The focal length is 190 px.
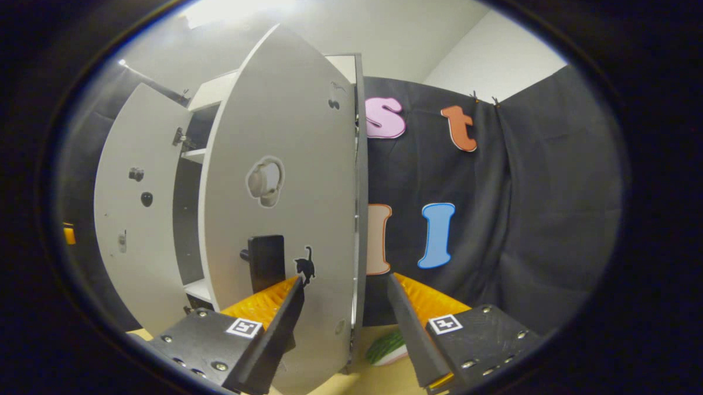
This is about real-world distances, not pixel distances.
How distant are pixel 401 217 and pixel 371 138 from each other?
372mm

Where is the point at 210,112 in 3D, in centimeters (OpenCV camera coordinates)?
(-43.0, -30.2, 39.9)

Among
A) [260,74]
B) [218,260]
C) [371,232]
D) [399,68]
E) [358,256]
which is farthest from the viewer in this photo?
[399,68]

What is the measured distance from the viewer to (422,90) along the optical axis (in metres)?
0.761

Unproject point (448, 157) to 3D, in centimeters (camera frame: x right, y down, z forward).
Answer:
(42.8, -19.8, 73.4)

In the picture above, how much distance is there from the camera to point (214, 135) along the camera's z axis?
0.304 ft

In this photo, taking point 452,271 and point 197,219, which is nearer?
point 197,219

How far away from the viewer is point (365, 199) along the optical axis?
1.093 ft

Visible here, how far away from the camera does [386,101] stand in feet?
2.411

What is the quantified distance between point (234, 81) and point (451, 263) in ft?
3.095

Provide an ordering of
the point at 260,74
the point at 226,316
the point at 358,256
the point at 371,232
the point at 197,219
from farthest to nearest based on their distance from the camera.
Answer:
the point at 371,232 → the point at 197,219 → the point at 358,256 → the point at 260,74 → the point at 226,316

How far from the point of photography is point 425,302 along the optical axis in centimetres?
8.9

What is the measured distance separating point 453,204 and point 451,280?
40.8 cm

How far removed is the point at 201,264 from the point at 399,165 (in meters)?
0.842

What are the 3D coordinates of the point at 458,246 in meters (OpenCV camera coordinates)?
(0.485, 0.249, 0.726)

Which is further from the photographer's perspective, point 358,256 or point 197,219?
point 197,219

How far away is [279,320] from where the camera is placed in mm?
73

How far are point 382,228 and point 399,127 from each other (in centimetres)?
47.7

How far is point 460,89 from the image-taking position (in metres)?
1.177

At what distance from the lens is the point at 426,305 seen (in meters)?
0.085

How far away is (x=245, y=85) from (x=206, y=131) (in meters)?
0.544

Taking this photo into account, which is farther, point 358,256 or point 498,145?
point 498,145

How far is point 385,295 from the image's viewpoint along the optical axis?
2.302 feet
